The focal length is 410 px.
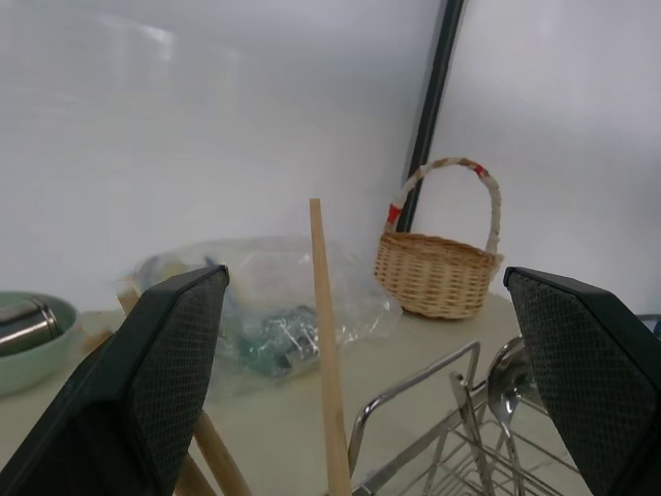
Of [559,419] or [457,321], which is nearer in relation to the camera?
[559,419]

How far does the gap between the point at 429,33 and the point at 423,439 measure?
0.88 metres

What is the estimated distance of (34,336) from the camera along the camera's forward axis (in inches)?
14.76

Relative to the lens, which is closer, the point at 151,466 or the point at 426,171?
the point at 151,466

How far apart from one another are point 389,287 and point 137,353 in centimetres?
59.7

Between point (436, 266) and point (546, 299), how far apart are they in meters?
0.54

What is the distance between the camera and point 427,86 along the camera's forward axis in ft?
2.92

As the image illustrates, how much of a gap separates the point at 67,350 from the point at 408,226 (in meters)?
0.74

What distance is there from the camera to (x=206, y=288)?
0.09m

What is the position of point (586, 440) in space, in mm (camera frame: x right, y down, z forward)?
(46, 34, 72)

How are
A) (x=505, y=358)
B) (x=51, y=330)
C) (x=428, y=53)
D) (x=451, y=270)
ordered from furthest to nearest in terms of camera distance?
1. (x=428, y=53)
2. (x=451, y=270)
3. (x=51, y=330)
4. (x=505, y=358)

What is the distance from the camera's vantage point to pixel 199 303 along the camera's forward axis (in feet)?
0.28

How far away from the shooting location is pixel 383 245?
673 mm

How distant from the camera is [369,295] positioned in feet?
1.71

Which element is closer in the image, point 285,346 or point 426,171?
point 285,346

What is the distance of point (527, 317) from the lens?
94 millimetres

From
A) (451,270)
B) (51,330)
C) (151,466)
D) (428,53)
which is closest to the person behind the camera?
(151,466)

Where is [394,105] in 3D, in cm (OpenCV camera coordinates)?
(13.5, -31.0, 86.3)

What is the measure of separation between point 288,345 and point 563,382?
35.7 centimetres

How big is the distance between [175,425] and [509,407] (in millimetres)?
204

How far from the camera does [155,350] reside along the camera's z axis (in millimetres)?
64

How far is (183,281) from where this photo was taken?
0.09 meters

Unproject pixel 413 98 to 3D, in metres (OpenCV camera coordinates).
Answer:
(0.181, -0.333, 0.883)
